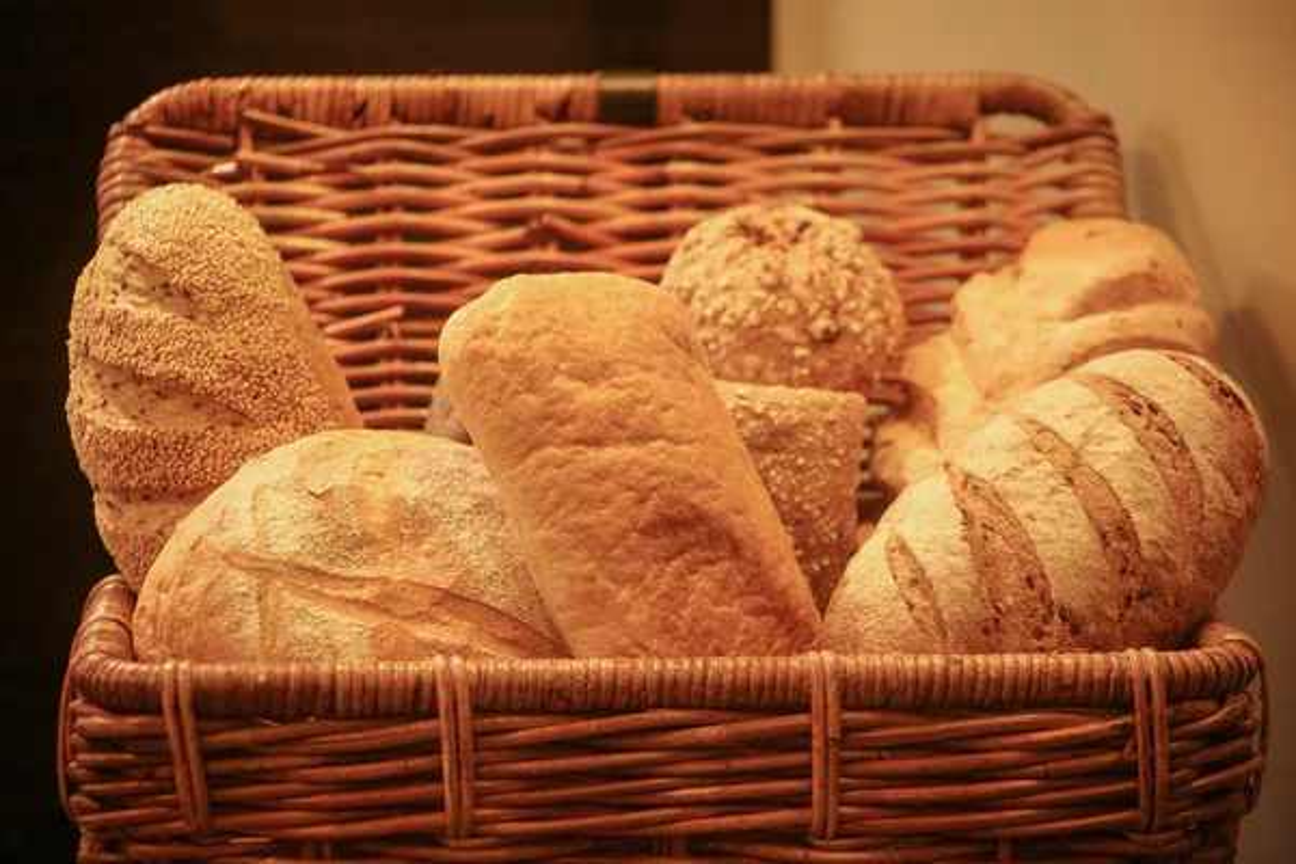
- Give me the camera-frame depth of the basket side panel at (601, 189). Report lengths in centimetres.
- 141.2 centimetres
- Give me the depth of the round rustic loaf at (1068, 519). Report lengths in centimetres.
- 103.3 centimetres
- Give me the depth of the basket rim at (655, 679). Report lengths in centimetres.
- 94.7 centimetres
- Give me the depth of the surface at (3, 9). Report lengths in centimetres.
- 140.8 centimetres
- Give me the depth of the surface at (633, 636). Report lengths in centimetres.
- 102.0 centimetres
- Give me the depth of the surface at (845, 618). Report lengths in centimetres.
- 106.9 centimetres
